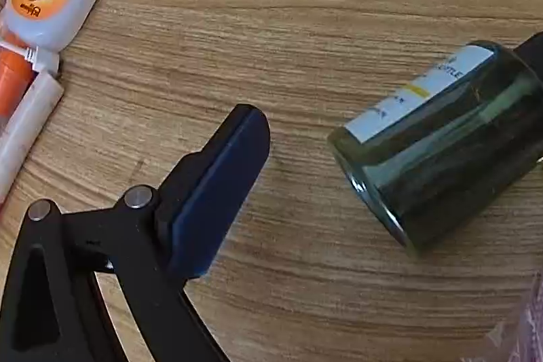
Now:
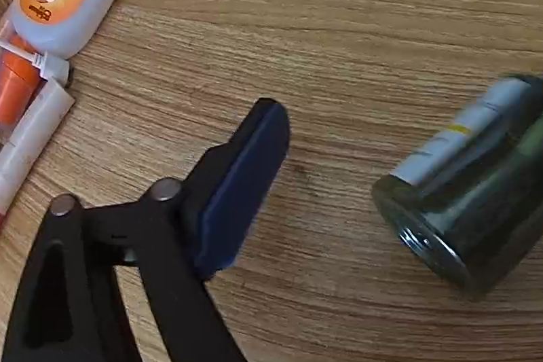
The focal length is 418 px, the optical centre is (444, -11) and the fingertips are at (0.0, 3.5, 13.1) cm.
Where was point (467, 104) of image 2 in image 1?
[426, 71]
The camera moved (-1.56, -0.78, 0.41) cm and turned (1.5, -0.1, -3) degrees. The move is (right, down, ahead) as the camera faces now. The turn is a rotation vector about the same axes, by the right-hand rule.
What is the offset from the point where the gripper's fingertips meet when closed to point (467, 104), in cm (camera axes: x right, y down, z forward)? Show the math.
In image 1: (426, 71)
Lens distortion: small
With the camera's turn undone = (426, 71) rotated by (-1.5, 0.1, 3) degrees = (422, 81)
Disparity in x = 422 - 467 = -45 px
Pixels from centre = 422 - 444 = -22 px
Depth = (focal length · move right - pixels from centre · move ahead) / disparity = (418 · (-1.56) - (-22) · 0.41) / (-45) = (-652.08 - (-9.02)) / (-45) = -643.06 / (-45) = 14.3 cm
Right of the camera ≈ 0.8 cm
Down from the camera ≈ 4.1 cm
Offset = (right, down, depth) - fingertips = (0.8, 4.1, 14.3) - (0.0, 3.5, 13.1) = (0.8, 0.6, 1.2) cm
Between the fingers? maybe
